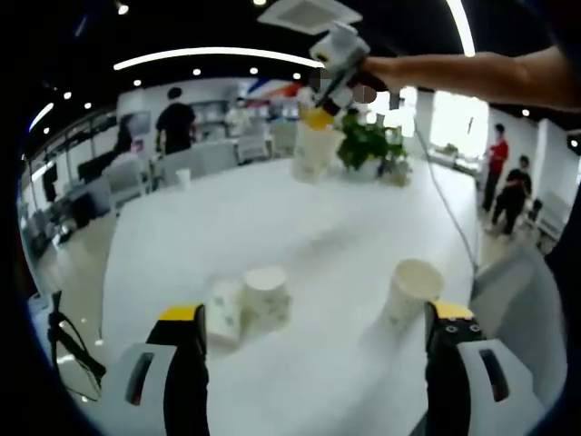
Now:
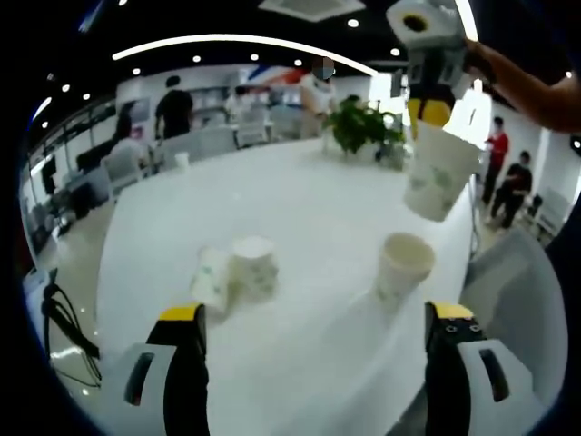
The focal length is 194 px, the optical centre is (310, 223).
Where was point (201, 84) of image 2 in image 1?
[202, 98]
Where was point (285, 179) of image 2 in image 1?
[289, 198]
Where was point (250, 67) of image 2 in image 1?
[249, 81]
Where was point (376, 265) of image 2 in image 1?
[385, 288]
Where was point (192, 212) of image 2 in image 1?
[196, 233]
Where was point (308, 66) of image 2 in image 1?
[305, 79]
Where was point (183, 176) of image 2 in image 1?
[186, 194]
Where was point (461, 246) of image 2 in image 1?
[466, 262]
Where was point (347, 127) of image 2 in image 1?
[348, 143]
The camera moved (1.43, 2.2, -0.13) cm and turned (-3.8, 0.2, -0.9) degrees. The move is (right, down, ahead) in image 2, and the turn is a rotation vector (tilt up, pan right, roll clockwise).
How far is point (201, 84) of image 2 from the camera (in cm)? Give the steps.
Same point in image 1: (202, 98)
Lens distortion: too large to triangulate
Depth ≈ 331.2 cm
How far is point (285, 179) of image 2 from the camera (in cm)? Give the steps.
Same point in image 1: (289, 198)
Lens distortion: small
With the camera's turn undone = (289, 198) rotated by (3.8, -0.2, 0.9) degrees = (289, 184)
Parallax in y = 184 - 179 = 5 px, too small to triangulate
Depth ≈ 65.4 cm
